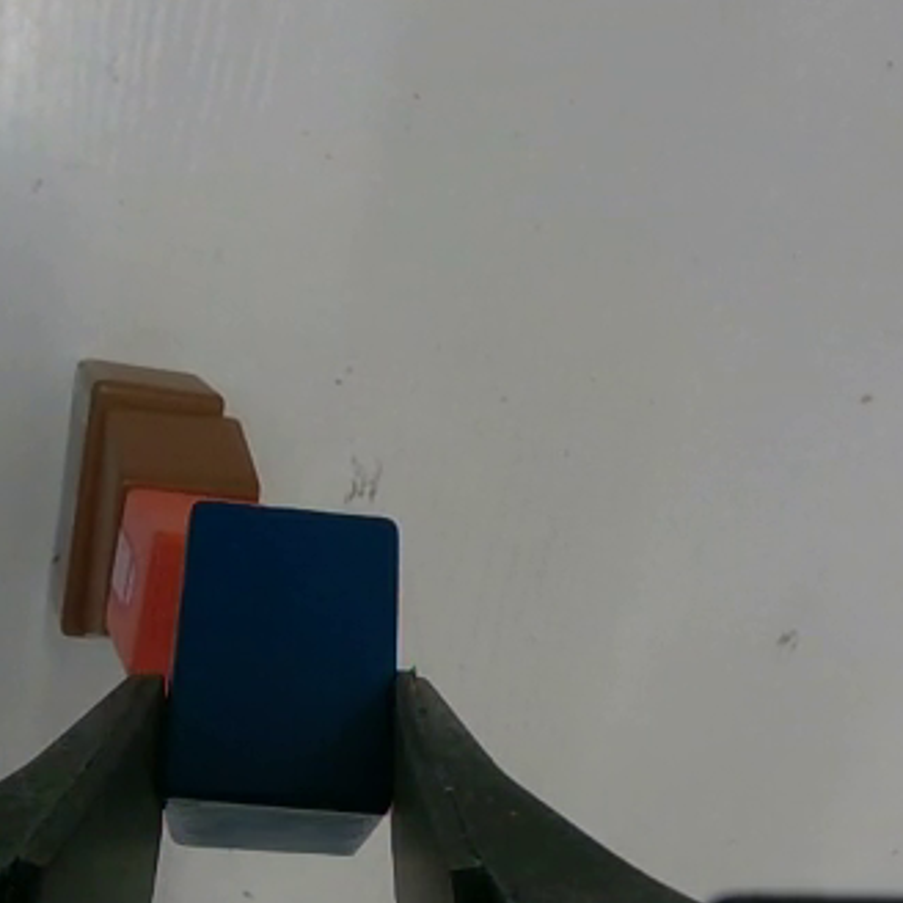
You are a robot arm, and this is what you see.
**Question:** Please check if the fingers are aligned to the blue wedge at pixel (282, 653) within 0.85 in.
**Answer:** yes

